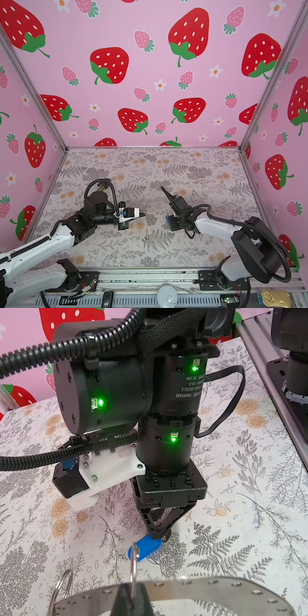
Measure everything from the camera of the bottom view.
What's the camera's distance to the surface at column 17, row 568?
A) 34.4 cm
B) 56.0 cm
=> A
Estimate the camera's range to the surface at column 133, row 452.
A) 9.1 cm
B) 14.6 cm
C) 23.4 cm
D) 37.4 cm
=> C
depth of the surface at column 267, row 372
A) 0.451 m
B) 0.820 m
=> A
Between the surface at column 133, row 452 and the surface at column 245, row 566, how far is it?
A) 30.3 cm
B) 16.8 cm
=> B
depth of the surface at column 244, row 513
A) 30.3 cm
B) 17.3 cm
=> A
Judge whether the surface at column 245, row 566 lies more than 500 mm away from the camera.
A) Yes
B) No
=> B
